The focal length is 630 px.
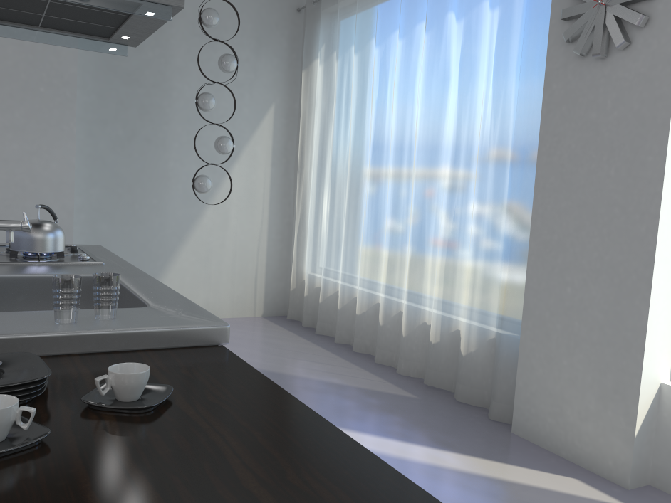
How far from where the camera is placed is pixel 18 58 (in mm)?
4368

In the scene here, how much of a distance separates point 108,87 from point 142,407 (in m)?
4.93

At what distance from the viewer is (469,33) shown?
4.04 metres

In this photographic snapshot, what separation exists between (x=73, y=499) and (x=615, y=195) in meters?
2.83

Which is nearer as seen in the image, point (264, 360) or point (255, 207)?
point (264, 360)

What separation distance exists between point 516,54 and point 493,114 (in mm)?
364

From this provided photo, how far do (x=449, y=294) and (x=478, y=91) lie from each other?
1319mm

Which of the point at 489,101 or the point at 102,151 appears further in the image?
the point at 102,151

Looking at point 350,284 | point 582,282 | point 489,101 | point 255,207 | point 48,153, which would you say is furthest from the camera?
point 255,207

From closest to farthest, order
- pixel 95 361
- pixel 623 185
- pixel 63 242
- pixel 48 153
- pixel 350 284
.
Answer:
pixel 95 361 → pixel 63 242 → pixel 623 185 → pixel 48 153 → pixel 350 284

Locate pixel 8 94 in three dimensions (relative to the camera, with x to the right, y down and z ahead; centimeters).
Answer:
(-227, -109, 436)

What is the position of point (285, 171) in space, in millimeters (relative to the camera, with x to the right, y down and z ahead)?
(-507, -812, 6378)

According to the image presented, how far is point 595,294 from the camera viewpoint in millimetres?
3110

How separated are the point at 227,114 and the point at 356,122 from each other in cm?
147

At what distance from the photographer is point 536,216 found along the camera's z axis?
345cm

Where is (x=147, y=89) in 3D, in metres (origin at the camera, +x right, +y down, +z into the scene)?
(-1.68, -1.44, 5.64)

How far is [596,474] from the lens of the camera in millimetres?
3085

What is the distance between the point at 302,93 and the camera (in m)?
6.08

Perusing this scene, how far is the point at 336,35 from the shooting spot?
18.5ft

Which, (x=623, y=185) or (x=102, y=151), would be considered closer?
(x=623, y=185)

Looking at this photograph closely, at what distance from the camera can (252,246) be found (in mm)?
6294

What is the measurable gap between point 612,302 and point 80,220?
4.35m

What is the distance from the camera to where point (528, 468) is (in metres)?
3.11
